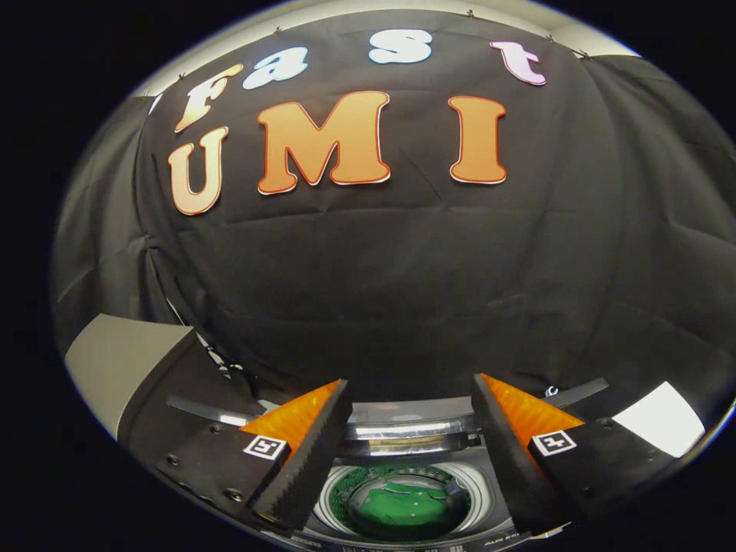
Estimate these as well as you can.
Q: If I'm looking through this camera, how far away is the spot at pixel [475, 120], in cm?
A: 49.8
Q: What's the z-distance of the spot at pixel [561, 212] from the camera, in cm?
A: 55.4
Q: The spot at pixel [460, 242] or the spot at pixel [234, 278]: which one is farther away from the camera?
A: spot at pixel [234, 278]
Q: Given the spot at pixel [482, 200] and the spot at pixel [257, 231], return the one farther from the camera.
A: spot at pixel [257, 231]
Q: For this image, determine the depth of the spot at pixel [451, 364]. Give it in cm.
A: 83.3
